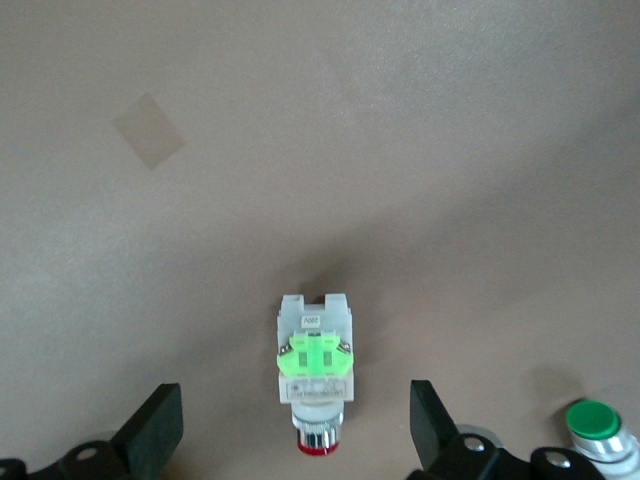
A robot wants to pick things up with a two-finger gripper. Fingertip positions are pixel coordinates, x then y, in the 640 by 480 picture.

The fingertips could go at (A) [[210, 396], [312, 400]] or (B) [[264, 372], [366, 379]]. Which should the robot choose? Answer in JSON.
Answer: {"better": "B", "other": "finger_hits_object"}

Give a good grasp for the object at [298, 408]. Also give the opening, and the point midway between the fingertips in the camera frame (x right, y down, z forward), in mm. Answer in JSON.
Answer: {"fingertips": [[261, 367], [370, 365]], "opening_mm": 58, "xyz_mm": [-4, 66, 207]}

